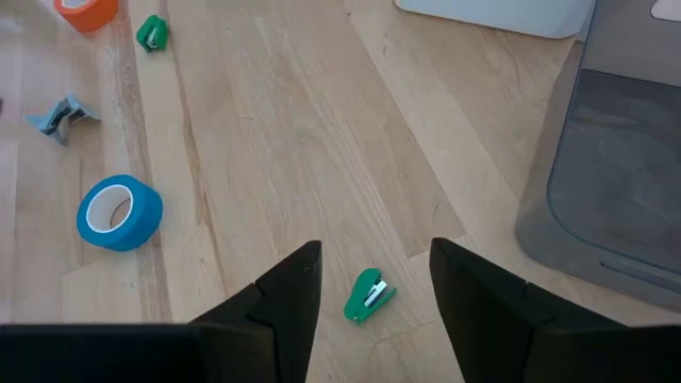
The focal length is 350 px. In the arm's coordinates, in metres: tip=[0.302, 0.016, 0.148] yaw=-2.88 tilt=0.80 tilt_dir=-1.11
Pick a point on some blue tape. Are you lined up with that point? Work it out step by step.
Blue tape: pixel (121, 238)
Where the gripper would land if lowered vertically: (399, 305)
Error right in the image: about -0.216 m
Error up in the image: about 0.051 m
Image right, in the arm's axes = (cos(yaw), sin(yaw)) = (cos(-2.88), sin(-2.88)) = (-0.966, -0.259)
Image up, in the arm's axes = (-sin(yaw), cos(yaw)) = (0.259, -0.966)
Move = error right * image right + error up * image up = -0.216 * (-0.966, -0.259) + 0.051 * (0.259, -0.966) = (0.222, 0.007) m
Target = tip + move = (0.302, 0.016) + (0.222, 0.007) = (0.524, 0.023) m
Distance to move = sqrt(0.222^2 + 0.007^2) = 0.222 m
Lined up (within 0.02 m)? 0.222 >= 0.02, so no
